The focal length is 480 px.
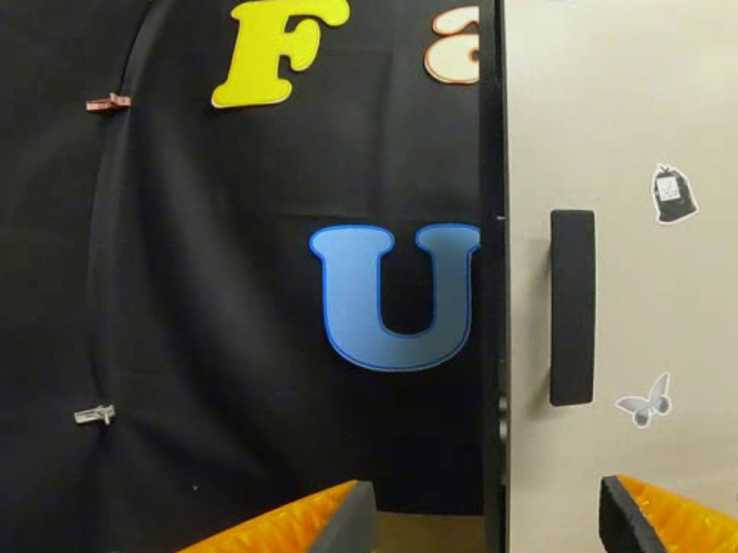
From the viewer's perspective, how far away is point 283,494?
907mm

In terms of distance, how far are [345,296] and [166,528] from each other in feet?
2.654

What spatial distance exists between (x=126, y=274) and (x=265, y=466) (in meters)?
0.528

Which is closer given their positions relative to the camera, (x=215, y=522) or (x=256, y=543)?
(x=256, y=543)

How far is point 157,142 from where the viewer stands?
911 mm

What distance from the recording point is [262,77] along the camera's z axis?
2.936 ft

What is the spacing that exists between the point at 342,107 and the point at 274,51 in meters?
0.231

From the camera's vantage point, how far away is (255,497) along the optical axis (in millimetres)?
916

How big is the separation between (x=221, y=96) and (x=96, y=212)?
377mm

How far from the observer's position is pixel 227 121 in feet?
2.960

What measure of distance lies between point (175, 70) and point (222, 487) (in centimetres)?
103.2

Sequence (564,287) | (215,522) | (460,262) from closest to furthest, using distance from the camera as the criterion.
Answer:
(564,287)
(460,262)
(215,522)

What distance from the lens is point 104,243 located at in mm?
889

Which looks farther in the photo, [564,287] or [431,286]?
[431,286]

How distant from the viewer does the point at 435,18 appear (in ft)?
2.873

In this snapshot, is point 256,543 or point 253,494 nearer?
point 256,543

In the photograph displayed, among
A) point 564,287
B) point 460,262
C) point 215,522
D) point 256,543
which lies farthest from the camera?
point 215,522

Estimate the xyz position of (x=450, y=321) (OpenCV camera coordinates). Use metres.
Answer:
(0.143, 0.092, 0.830)

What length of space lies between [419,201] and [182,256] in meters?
0.485

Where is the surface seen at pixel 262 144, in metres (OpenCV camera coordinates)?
(-0.220, -0.289, 0.889)

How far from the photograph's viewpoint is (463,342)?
83.0 centimetres

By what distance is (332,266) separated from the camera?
86.2 centimetres

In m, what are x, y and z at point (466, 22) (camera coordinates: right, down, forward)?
(0.177, -0.616, 0.862)
